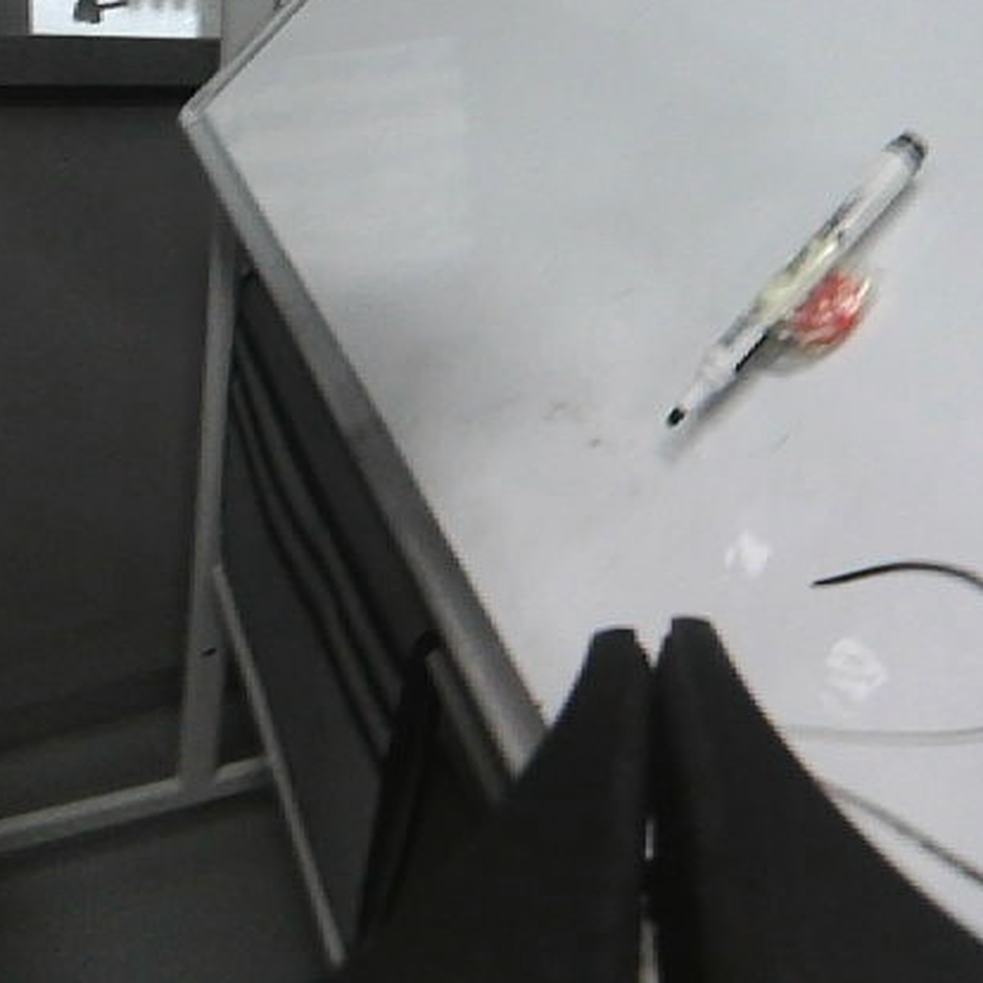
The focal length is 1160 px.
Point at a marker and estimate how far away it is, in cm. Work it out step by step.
Position in the image: (898, 165)
Edge pixels: (670, 425), (918, 141)
Size in the image = sqrt((918 - 670)^2 + (425 - 141)^2) = 377 px
True size: about 14.1 cm
Depth = focal length * true size / size in the image = 1160 * 14.1 / 377 = 43.4 cm
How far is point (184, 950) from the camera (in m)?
1.130
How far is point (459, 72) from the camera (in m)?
0.642
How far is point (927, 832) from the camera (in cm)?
33.7
